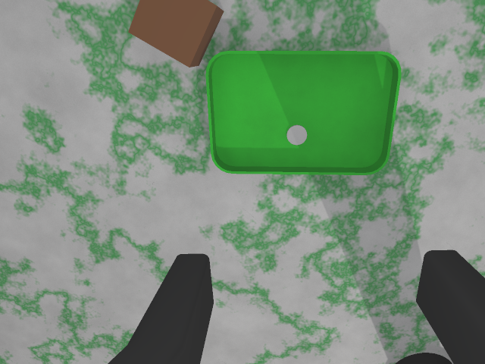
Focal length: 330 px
How distant is the tray @ (308, 98) from the block @ (177, 27) in centimeters?
12.7 cm
How distant is the coin @ (297, 134) from the point at (235, 227) in centimeters?
12.4 cm
How distant is the point at (141, 113) from the point at (228, 93) in centimeters?
9.0 cm
How distant is the point at (58, 272) from the point at (482, 241) in centimeters?
49.4 cm
How distant is the point at (98, 263) from the point at (433, 71) in centimeters?
41.2 cm
Hey, which is nearer the camera, the block @ (177, 27) or the tray @ (308, 98)?
The block
Would the point at (98, 263) be more than 30 cm from the camera in this shot? Yes or no?
Yes
Which lies at the greater depth: the point at (433, 71) or the point at (58, 272)?
The point at (58, 272)
